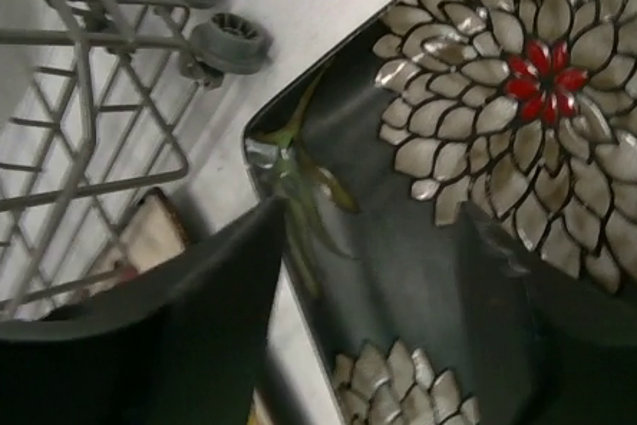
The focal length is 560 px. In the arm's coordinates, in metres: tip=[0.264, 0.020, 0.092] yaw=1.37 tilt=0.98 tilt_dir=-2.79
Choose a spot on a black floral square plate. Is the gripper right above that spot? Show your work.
Black floral square plate: at (560, 85)
Where the gripper would land: (494, 182)
Offset right in the image: about 0.024 m
Offset up in the image: about 0.036 m
Image right, in the arm's axes = (cos(yaw), sin(yaw)) = (cos(1.37), sin(1.37)) = (0.199, 0.980)
Image up, in the arm's axes = (-sin(yaw), cos(yaw)) = (-0.980, 0.199)
Move = offset right * image right + offset up * image up = 0.024 * (0.199, 0.980) + 0.036 * (-0.980, 0.199) = (-0.031, 0.031) m
New position = tip + move = (0.264, 0.020) + (-0.031, 0.031) = (0.233, 0.051) m
Length of the move = sqrt((-0.031)^2 + 0.031^2) = 0.044 m
Lined up (within 0.02 m)? 0.044 >= 0.02, so no
